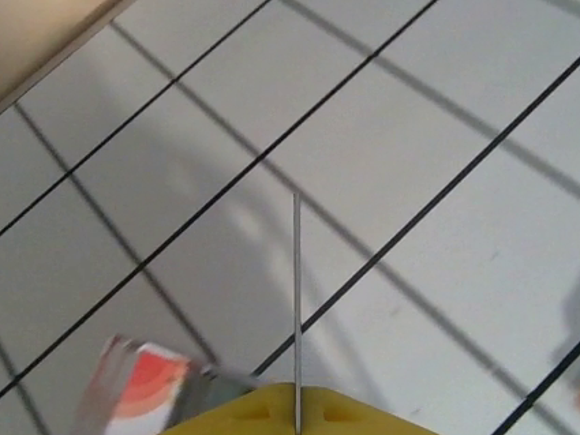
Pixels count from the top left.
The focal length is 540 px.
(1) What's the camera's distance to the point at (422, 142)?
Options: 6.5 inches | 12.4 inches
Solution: 12.4 inches
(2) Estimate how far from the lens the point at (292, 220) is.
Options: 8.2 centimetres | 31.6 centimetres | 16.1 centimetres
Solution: 31.6 centimetres
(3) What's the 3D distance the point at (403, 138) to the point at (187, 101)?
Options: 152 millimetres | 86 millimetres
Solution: 152 millimetres
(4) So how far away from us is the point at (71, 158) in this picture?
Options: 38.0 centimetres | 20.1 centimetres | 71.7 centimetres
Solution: 38.0 centimetres
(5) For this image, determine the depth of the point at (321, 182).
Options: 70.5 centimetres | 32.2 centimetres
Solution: 32.2 centimetres
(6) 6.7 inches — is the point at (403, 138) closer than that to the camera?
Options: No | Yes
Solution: No
